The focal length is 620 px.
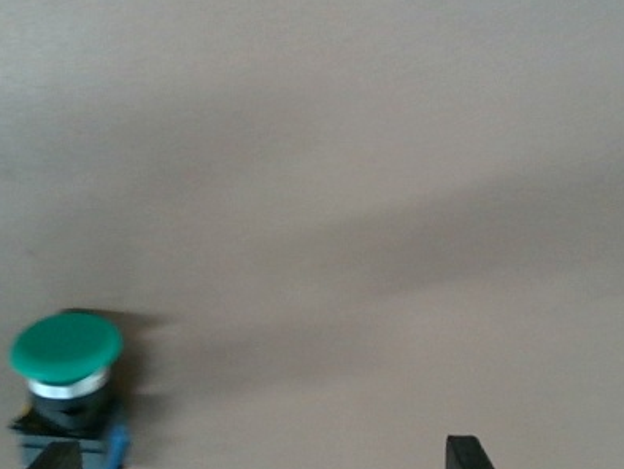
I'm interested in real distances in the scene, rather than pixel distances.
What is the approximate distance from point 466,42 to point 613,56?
2.05 inches

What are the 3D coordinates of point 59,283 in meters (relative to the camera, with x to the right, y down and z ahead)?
(-0.100, 0.019, 0.243)

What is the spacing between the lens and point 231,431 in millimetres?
268

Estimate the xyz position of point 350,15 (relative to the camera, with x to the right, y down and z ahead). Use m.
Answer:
(0.013, -0.074, 0.207)

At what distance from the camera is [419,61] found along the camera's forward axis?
212 millimetres

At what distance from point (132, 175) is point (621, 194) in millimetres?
182

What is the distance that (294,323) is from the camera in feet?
0.82

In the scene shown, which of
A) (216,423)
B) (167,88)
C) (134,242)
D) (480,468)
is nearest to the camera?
(480,468)

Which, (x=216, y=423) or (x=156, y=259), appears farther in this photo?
(x=216, y=423)

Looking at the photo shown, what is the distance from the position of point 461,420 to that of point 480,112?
0.432ft

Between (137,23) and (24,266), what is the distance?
0.10 meters

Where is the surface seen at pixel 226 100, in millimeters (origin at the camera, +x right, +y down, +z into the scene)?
(-30, -47, 217)

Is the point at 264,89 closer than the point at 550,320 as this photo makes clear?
Yes

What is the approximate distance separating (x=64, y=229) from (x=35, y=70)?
6.0 cm

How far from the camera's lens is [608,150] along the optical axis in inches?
8.80

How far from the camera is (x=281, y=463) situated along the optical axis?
0.898 ft

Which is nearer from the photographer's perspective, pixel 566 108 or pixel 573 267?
pixel 566 108

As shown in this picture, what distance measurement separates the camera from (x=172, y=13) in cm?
20.6

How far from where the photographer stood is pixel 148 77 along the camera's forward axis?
0.21 m

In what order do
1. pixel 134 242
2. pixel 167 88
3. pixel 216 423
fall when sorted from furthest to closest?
pixel 216 423 → pixel 134 242 → pixel 167 88

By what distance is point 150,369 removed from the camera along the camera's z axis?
0.26 meters

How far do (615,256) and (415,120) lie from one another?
96 millimetres

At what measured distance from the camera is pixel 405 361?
10.05 inches
